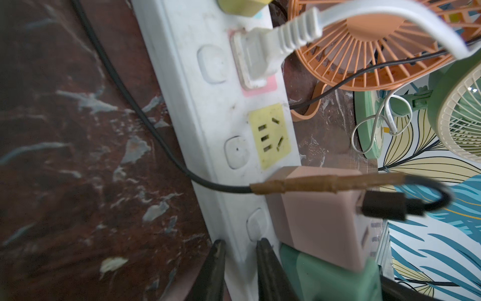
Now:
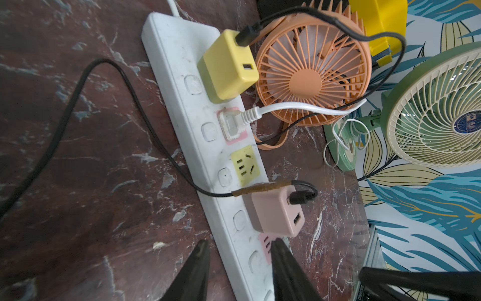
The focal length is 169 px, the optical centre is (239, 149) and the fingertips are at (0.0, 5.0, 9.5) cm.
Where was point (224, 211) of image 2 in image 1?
[233, 212]
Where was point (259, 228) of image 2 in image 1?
[288, 240]
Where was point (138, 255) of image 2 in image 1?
[65, 286]
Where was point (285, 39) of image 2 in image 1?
out of view
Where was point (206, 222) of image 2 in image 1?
[202, 221]
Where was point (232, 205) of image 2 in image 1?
[246, 201]
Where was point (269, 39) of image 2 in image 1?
out of view
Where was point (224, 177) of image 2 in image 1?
[236, 152]
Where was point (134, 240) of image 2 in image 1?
[57, 259]
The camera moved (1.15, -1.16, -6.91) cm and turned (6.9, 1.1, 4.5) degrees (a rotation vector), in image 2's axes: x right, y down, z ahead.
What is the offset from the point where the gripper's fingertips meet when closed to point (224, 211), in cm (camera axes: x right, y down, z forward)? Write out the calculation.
Same point in image 1: (233, 212)
Lens distortion: small
Without the rotation = (233, 212) rotated by (-6.9, -1.1, -4.5) degrees = (235, 237)
Disparity in y = 237 - 211 = 26 px
Pixels from centre = 237 - 149 = 88 px
Depth = (focal length * move down - pixels from centre * move ahead) / disparity = (169 * (-1.16) - 88 * (-6.91)) / 26 = (-196.04 - (-608.08)) / 26 = 412.04 / 26 = 15.8 cm
Right of the camera ≈ -1.4 cm
Down from the camera ≈ 5.4 cm
From the fingertips = (right, down, depth) - fingertips = (-1.4, 5.4, 15.8) - (0.0, 5.0, 9.5) = (-1.4, 0.4, 6.3) cm
Between the fingers? no
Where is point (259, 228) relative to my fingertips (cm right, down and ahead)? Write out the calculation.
Same point in image 1: (288, 240)
Lens distortion: small
Without the rotation = (288, 240) rotated by (-6.9, -1.1, -4.5) degrees = (296, 263)
Disparity in x = 296 - 259 = 37 px
Pixels from centre = 296 - 239 = 57 px
Depth = (focal length * move right - pixels from centre * move ahead) / disparity = (169 * 1.15 - 57 * (-6.91)) / 37 = (194.35 - (-393.87)) / 37 = 588.22 / 37 = 15.9 cm
Right of the camera ≈ 1.8 cm
Down from the camera ≈ 6.9 cm
From the fingertips = (right, down, depth) - fingertips = (1.8, 6.9, 15.9) - (0.0, 5.0, 9.5) = (1.8, 1.9, 6.4) cm
Between the fingers? no
